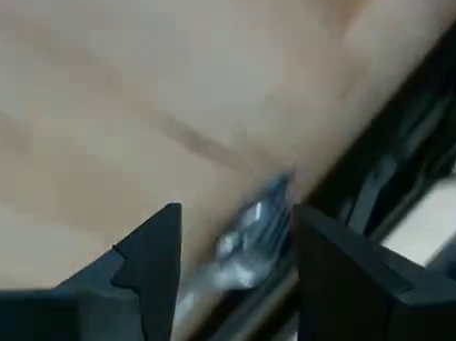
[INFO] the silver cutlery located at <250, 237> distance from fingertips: 13.6 cm
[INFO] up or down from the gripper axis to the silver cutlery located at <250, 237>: down
